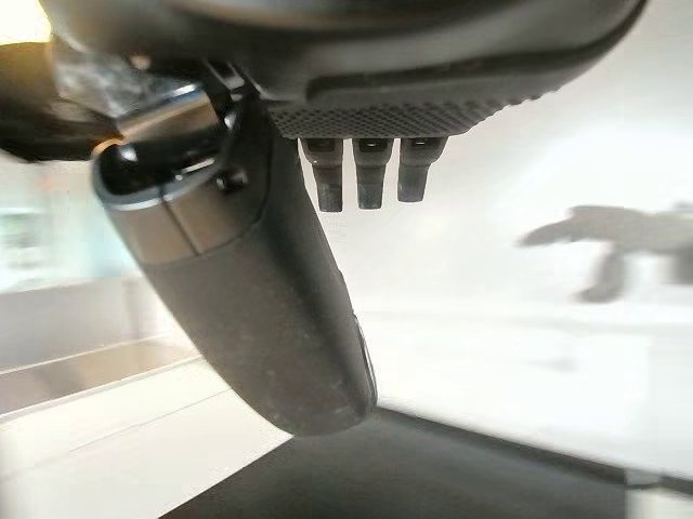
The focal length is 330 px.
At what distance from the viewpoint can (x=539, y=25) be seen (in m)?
0.045

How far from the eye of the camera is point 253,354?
2.71 inches

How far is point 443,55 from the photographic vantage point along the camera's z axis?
0.050 metres

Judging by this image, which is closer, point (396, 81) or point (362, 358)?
point (396, 81)

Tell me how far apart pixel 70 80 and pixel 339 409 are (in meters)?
0.085

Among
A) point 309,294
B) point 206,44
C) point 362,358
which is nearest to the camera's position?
point 206,44

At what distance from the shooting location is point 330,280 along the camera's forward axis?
7.6cm

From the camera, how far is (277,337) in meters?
0.068

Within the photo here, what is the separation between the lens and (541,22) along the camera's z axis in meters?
0.045

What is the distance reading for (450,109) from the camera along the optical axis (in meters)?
0.064

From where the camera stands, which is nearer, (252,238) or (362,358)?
(252,238)

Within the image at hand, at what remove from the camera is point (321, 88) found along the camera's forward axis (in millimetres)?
54

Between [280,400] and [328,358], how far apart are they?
0.052 feet

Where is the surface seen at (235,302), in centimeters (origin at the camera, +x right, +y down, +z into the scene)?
(-2.0, 0.6, 6.1)

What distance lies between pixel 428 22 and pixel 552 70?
0.075ft

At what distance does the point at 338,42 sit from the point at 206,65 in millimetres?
19

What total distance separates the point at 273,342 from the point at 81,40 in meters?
0.055

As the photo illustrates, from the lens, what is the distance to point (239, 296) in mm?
60

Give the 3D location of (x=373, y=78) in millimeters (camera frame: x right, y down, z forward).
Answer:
(4, -31, 53)

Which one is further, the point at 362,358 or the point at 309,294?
the point at 362,358

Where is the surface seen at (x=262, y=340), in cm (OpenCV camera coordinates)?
(-1.7, 1.4, 6.7)

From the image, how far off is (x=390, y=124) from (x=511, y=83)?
2.3cm

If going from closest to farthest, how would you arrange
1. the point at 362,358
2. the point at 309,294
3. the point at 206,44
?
the point at 206,44, the point at 309,294, the point at 362,358
